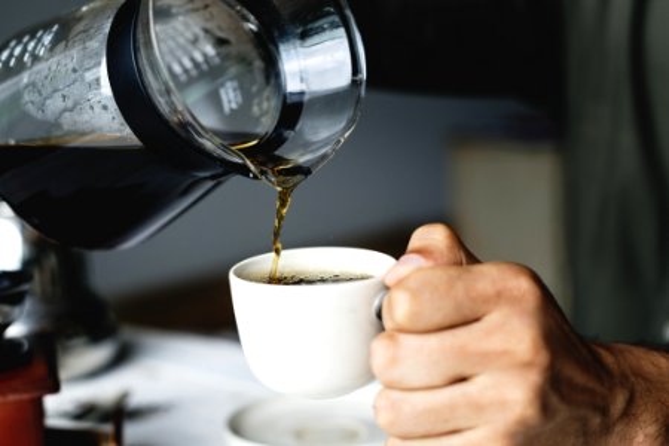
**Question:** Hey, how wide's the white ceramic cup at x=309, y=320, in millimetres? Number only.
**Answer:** 77

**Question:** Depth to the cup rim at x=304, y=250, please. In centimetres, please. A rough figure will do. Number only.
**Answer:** 67

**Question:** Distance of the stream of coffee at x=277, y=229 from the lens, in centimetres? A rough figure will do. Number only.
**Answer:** 67

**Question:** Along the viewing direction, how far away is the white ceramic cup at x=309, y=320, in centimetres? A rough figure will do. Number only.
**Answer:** 62

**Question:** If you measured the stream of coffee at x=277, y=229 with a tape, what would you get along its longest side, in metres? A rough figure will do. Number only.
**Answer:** 0.05

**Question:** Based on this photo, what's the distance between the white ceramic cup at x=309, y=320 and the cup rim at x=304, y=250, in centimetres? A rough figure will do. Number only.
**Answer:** 7

